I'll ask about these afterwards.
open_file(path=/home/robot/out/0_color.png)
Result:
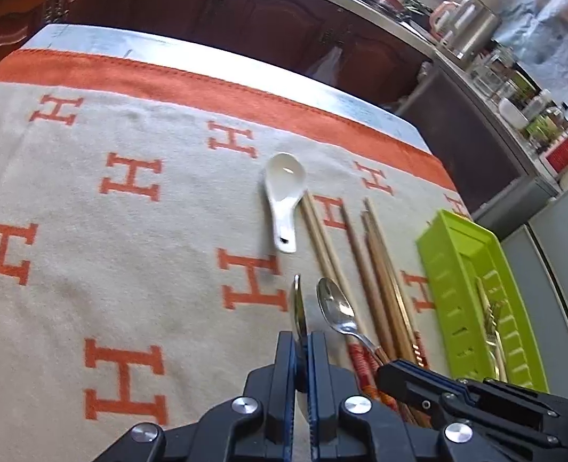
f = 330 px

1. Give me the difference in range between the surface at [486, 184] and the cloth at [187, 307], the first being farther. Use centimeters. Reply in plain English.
The surface at [486, 184] sits deeper in the scene than the cloth at [187, 307], by 57.1 cm.
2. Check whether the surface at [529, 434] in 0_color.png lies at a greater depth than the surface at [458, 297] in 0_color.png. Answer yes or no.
No.
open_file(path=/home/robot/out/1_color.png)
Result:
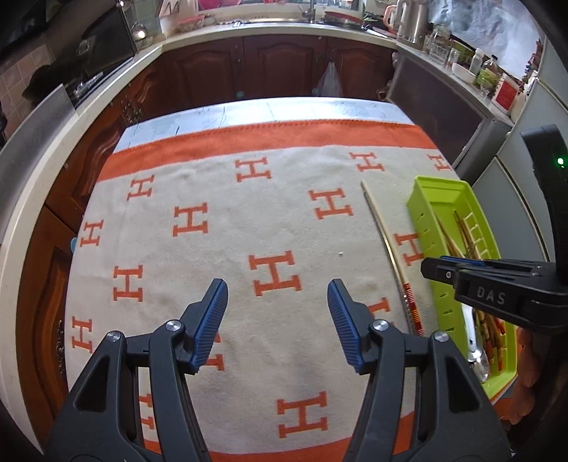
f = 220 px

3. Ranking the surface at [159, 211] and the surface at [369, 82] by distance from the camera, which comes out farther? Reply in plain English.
Between the surface at [159, 211] and the surface at [369, 82], the one lying at greater depth is the surface at [369, 82].
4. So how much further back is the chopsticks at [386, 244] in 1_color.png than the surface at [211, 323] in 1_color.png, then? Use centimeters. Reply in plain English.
The difference in camera distance, the chopsticks at [386, 244] in 1_color.png minus the surface at [211, 323] in 1_color.png, is 14.2 cm.
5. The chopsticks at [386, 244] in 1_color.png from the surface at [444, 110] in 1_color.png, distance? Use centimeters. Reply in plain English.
distance from the chopsticks at [386, 244] in 1_color.png to the surface at [444, 110] in 1_color.png is roughly 75.0 cm
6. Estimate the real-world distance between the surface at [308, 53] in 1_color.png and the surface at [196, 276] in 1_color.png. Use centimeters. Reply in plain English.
The vector from the surface at [308, 53] in 1_color.png to the surface at [196, 276] in 1_color.png has a length of 99.0 cm.
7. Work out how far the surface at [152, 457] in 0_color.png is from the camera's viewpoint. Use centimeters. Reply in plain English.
Along the camera's viewing axis, the surface at [152, 457] in 0_color.png is 5.6 cm out.
